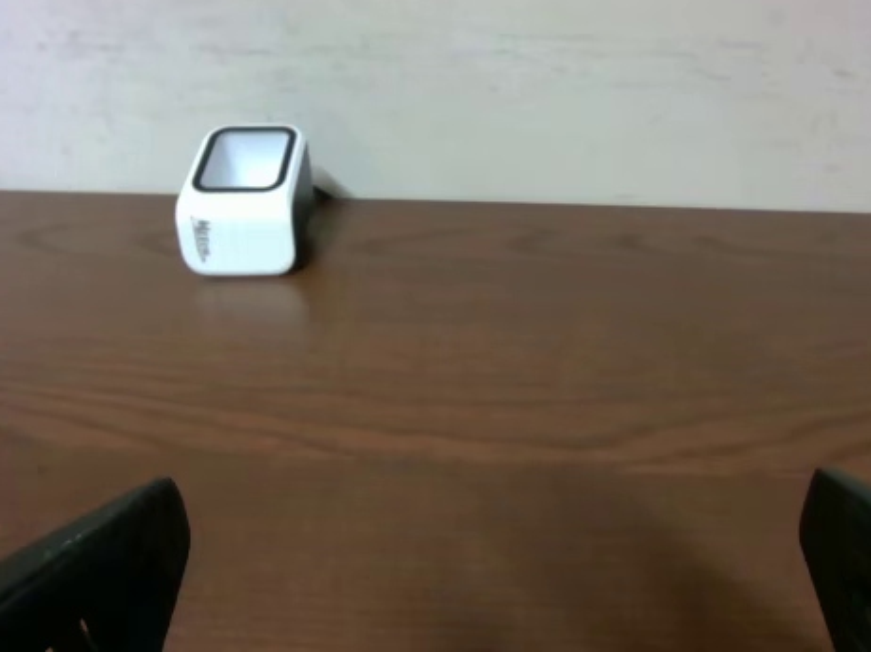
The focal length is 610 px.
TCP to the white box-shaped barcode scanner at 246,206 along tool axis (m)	0.37
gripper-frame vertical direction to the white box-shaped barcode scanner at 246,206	down
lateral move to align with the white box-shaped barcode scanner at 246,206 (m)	left by 0.18
